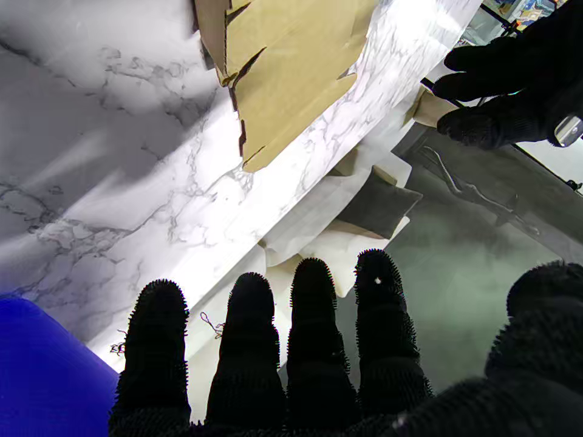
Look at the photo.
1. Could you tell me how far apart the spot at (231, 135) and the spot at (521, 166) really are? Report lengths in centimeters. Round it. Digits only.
115
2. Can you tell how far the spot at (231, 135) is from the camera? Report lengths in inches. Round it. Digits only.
9
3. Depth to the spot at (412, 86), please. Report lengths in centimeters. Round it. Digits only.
69
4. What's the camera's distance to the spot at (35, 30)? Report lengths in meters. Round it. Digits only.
0.10
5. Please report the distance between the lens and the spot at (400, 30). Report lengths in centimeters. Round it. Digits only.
38
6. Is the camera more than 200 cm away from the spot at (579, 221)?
no
